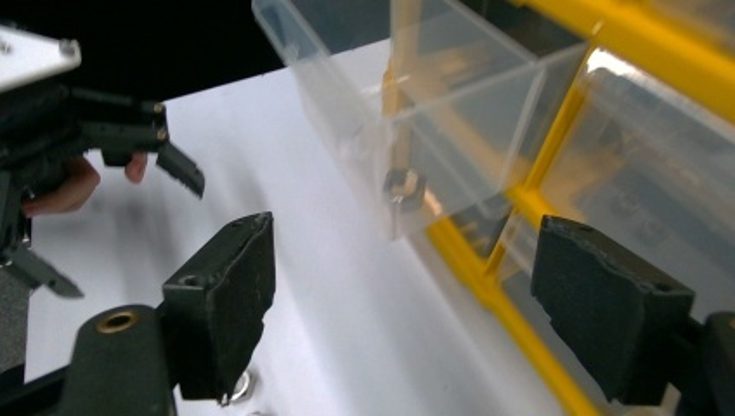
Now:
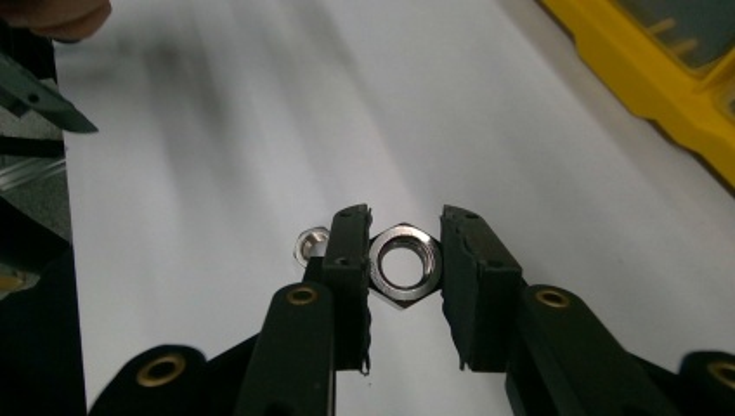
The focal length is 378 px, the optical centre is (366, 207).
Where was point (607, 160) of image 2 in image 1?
[441, 312]
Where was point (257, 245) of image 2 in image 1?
hidden
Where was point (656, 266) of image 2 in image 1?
[465, 390]
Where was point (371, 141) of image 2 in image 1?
[285, 292]
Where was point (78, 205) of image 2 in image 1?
[38, 338]
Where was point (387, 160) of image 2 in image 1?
[295, 307]
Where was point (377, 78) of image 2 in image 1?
[293, 243]
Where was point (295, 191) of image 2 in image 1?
hidden
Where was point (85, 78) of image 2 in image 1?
[61, 227]
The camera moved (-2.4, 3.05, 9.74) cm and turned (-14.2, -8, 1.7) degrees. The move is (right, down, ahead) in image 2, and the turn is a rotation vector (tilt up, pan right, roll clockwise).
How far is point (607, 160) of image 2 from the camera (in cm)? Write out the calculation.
Match in image 1: (441, 312)
Lens distortion: small
Corrected for the turn = (441, 312) rotated by (14.2, 8, -1.7) degrees = (496, 215)
Parallax in x = 496 - 607 = -111 px
Pixels from centre = 496 - 366 = 130 px
Depth = (focal length * move right - pixels from centre * move ahead) / parallax = (378 * (-2.4) - 130 * 9.74) / (-111) = (-907.2 - 1266.2) / (-111) = -2173.4 / (-111) = 19.6 cm
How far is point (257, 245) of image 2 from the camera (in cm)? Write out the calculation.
Match in image 1: hidden, so can't triangulate
Depth ≈ 20.3 cm
